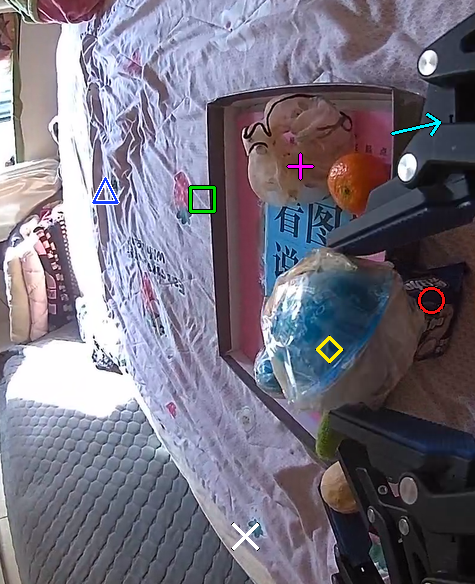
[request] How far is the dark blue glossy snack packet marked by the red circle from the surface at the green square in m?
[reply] 0.344
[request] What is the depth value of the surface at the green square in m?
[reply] 0.468
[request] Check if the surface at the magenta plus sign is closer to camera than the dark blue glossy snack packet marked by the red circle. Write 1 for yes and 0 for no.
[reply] 0
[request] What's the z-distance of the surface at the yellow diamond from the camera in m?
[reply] 0.102
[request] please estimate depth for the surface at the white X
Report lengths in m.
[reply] 0.580
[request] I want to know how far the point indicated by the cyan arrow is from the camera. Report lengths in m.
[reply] 0.070
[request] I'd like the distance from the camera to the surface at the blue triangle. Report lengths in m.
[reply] 0.828
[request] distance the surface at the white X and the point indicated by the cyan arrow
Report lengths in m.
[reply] 0.709
